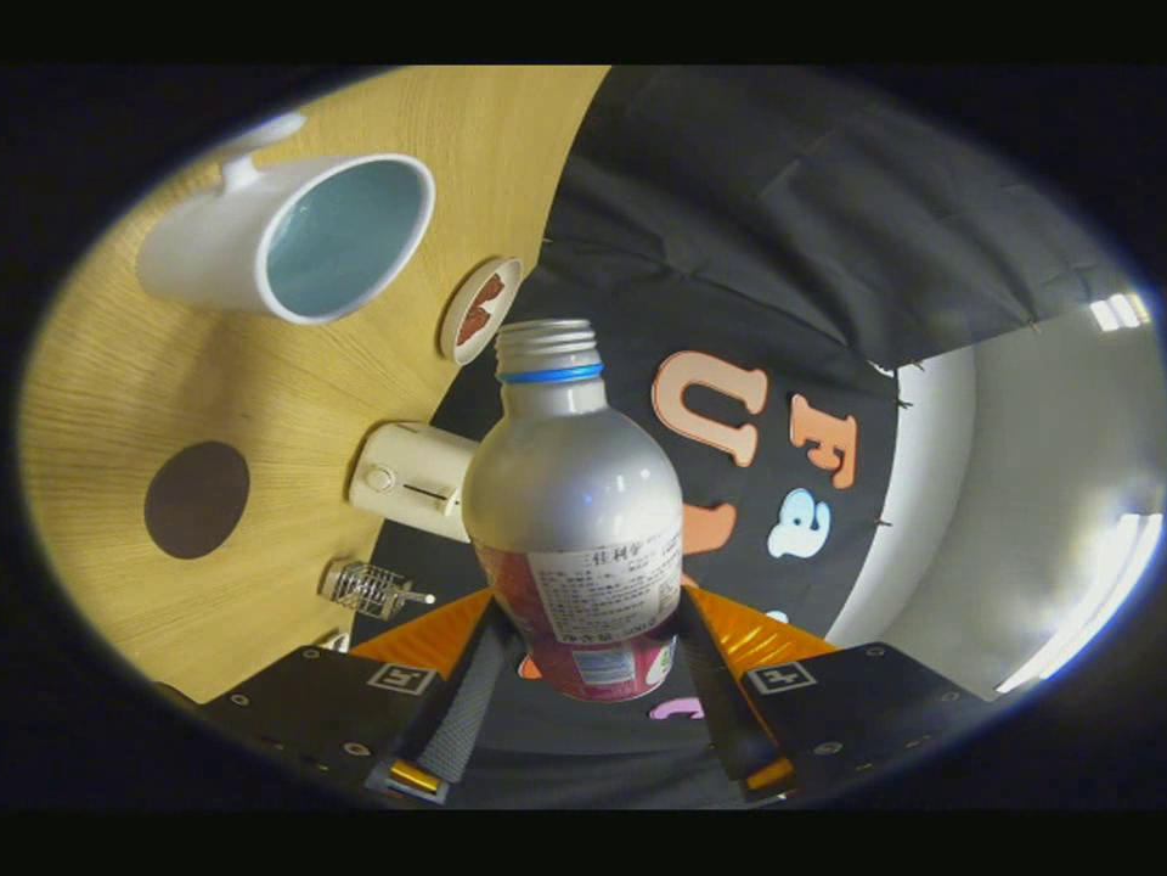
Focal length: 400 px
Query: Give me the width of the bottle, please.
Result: 2.4 inches
